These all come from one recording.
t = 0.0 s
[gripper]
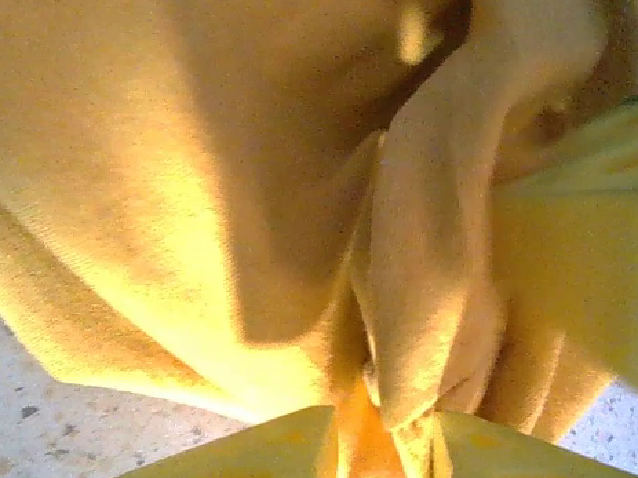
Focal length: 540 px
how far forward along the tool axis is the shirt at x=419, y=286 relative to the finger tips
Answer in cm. Approx. 1.4 centimetres.
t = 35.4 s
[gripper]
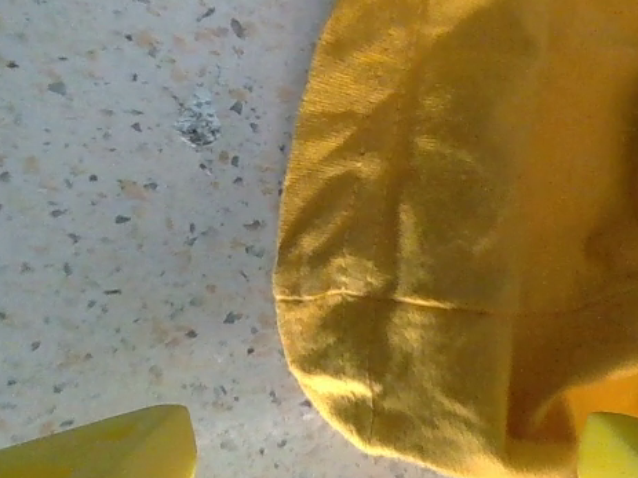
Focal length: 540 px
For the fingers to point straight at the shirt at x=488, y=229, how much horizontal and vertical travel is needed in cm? Right 1.9 centimetres; up 2.9 centimetres.
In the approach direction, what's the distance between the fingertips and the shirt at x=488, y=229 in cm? Approx. 2.3 centimetres.
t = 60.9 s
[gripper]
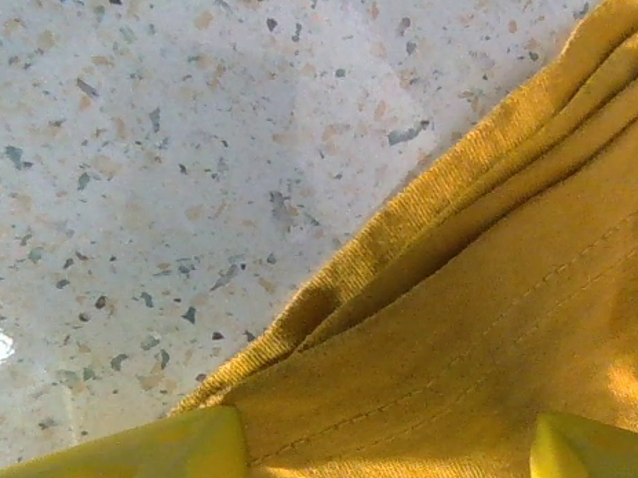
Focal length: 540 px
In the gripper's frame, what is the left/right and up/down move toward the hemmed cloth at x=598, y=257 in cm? Right 4.0 centimetres; up 2.4 centimetres.
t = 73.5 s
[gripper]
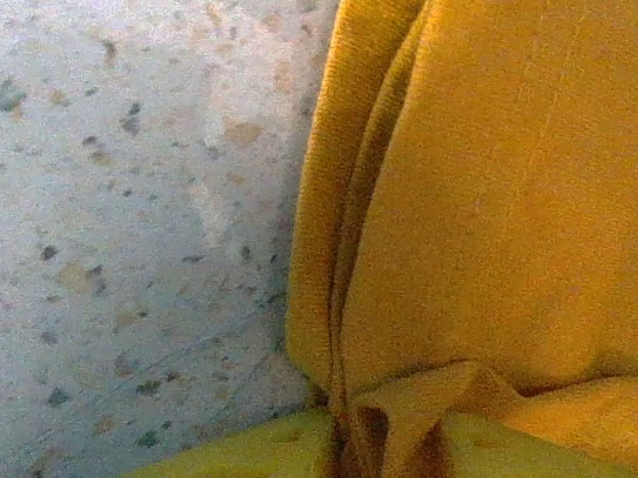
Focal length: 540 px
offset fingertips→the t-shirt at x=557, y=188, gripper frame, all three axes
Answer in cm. Right 2.6 centimetres; up 4.3 centimetres; forward 1.0 centimetres.
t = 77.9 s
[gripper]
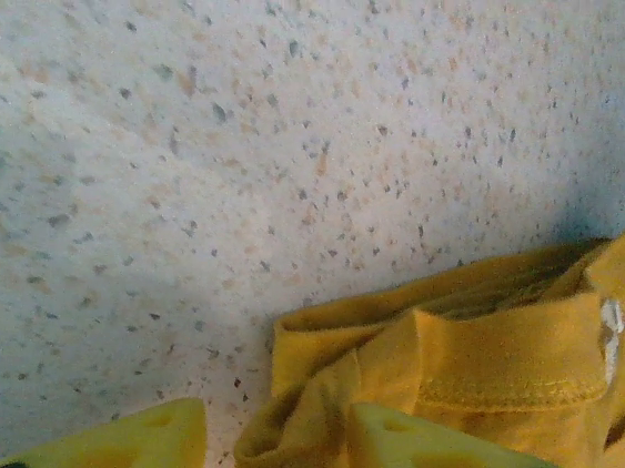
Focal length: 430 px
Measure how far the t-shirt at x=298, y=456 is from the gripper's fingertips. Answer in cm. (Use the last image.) Approx. 0.8 centimetres.
